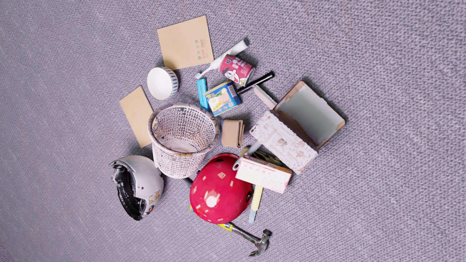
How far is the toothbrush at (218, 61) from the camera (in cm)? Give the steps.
Edge pixels: (195, 78), (248, 41)
Physical size across the line of sight ≈ 20.5 cm
Size in pixels = sqrt((248 - 195)^2 + (78 - 41)^2) = 65 px
Focal length ≈ 330 px
Depth = focal length * physical size / size in pixels = 330 * 20.5 / 65 = 104.1 cm
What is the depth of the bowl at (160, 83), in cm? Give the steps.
Edge pixels: (162, 66), (162, 100)
Physical size across the line of sight ≈ 11.7 cm
Size in pixels = 100 - 66 = 34 px
Depth = focal length * physical size / size in pixels = 330 * 11.7 / 34 = 113.6 cm
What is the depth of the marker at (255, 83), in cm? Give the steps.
Edge pixels: (237, 93), (274, 72)
Physical size across the line of sight ≈ 12.8 cm
Size in pixels = sqrt((274 - 237)^2 + (93 - 72)^2) = 43 px
Depth = focal length * physical size / size in pixels = 330 * 12.8 / 43 = 98.2 cm
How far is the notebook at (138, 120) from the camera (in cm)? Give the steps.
Edge pixels: (128, 93), (151, 142)
Physical size across the line of sight ≈ 21.0 cm
Size in pixels = sqrt((151 - 128)^2 + (142 - 93)^2) = 54 px
Depth = focal length * physical size / size in pixels = 330 * 21.0 / 54 = 128.3 cm
